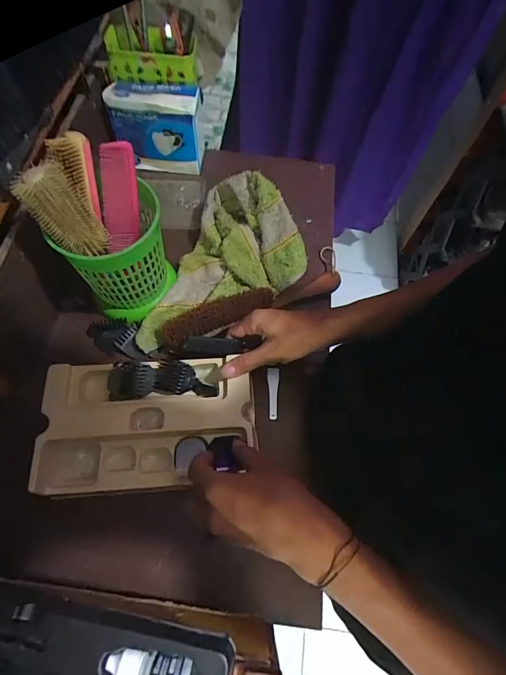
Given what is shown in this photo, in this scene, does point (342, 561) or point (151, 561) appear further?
point (151, 561)

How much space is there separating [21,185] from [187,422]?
0.274 m

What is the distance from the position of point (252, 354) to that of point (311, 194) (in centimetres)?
44.1

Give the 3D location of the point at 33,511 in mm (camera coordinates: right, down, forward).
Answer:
(-263, 208, 439)

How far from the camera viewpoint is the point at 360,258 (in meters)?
1.522

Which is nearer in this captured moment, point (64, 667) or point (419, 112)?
point (64, 667)

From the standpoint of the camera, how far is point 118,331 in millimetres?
490

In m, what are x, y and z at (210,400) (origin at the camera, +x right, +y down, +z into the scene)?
(-0.047, 0.070, 0.406)

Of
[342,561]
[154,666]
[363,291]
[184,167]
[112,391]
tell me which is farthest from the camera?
[363,291]

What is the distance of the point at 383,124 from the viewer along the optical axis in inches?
40.31

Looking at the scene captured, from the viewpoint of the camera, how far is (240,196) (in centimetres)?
51.1

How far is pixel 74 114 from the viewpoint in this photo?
0.487 m

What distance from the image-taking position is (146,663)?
0.683ft

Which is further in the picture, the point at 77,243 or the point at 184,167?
the point at 184,167

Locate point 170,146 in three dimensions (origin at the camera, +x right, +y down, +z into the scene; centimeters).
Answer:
(-12.8, -29.9, 57.4)

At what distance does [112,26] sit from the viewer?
53.5cm

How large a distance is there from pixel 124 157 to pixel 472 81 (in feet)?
3.825

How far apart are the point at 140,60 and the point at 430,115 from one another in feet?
3.155

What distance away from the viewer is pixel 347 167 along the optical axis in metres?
1.130

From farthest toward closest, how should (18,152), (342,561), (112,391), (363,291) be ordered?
(363,291)
(112,391)
(18,152)
(342,561)

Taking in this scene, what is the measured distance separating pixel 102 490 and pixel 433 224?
4.342ft

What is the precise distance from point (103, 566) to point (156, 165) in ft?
1.879

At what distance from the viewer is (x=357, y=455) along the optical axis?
44.9 cm
